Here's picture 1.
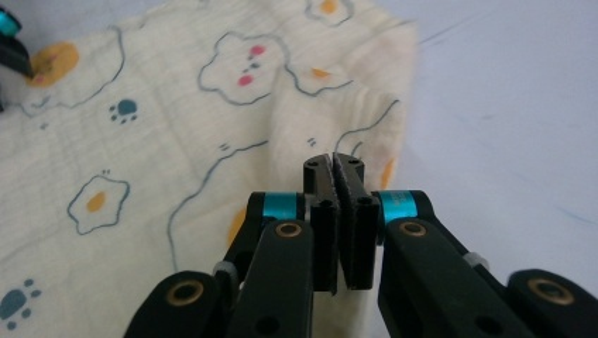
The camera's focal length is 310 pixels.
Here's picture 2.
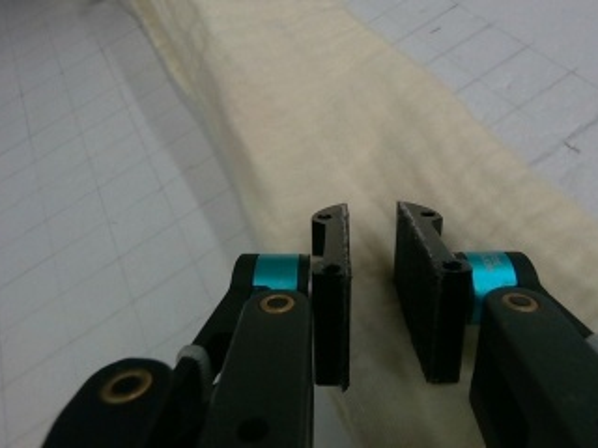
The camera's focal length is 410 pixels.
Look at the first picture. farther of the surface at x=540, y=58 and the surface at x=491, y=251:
The surface at x=540, y=58
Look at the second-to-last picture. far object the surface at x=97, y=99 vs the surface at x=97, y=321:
The surface at x=97, y=99
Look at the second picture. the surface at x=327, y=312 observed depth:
7.5 cm
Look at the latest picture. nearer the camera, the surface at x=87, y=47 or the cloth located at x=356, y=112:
The cloth located at x=356, y=112
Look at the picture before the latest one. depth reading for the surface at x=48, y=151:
15.7 cm
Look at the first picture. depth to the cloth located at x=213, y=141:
15.5 cm
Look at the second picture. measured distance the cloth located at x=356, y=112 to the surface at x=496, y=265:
9.5 cm
